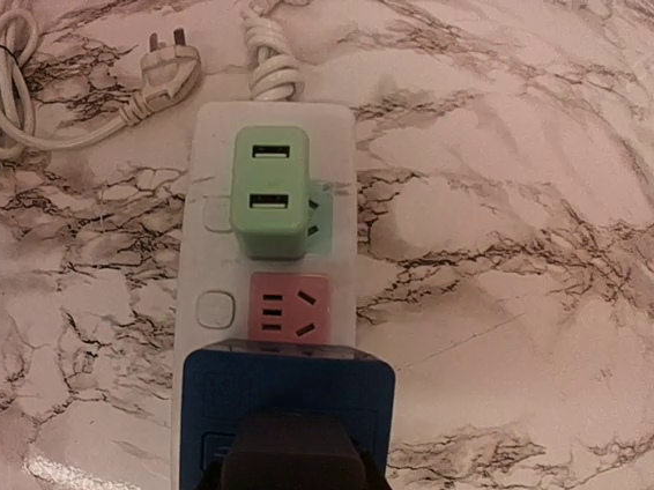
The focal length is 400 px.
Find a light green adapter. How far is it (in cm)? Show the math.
Location: (269, 210)
Endpoints: (231, 192), (309, 192)
Size in the image = 309 - 231 = 78 px
True size ≈ 2.5 cm
Distance from the camera = focal length × true size / size in the image = 400 × 2.5 / 78 = 12.8 cm
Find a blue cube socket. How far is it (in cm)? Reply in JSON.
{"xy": [236, 378], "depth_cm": 10.5}
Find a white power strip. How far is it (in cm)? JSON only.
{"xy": [216, 272], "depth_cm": 17.1}
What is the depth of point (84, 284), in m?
0.200
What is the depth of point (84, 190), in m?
0.209
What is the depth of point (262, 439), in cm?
8.3
